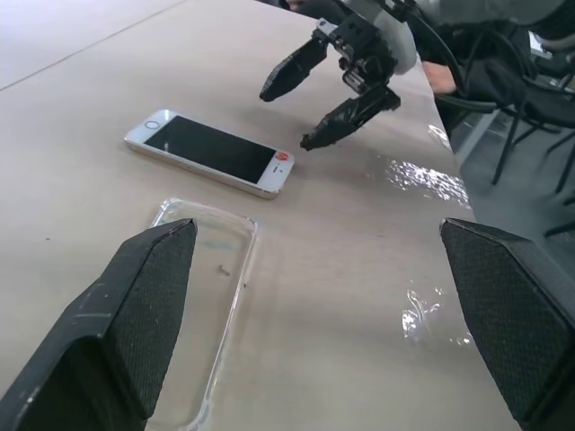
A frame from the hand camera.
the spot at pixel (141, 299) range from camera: 0.066m
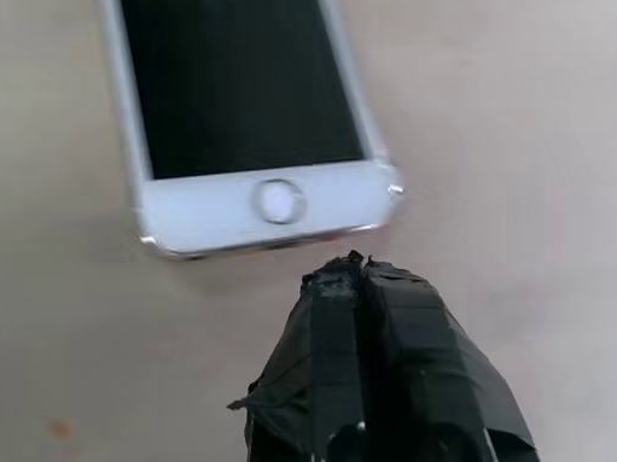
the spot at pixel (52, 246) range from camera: 0.098m
